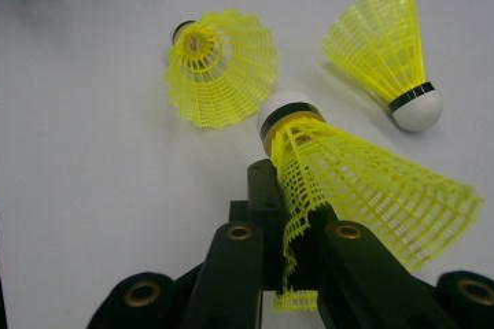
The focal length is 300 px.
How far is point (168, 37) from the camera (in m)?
0.23
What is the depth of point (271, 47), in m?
0.17
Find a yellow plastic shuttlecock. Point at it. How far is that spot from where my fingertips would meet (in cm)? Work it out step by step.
Where the fingertips would meet: at (274, 181), depth ≈ 11.2 cm
Yellow plastic shuttlecock: at (221, 71), depth ≈ 19.8 cm
Ahead = object depth − fingertip depth = 19.8 − 11.2 = 8.6 cm
Right of the fingertips ≈ -2.8 cm
Down from the fingertips ≈ -6.8 cm
Distance = √(ahead² + right² + down²) = √(8.6² + (-2.8)² + (-6.8)²) = 11.3 cm
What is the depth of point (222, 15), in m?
0.15
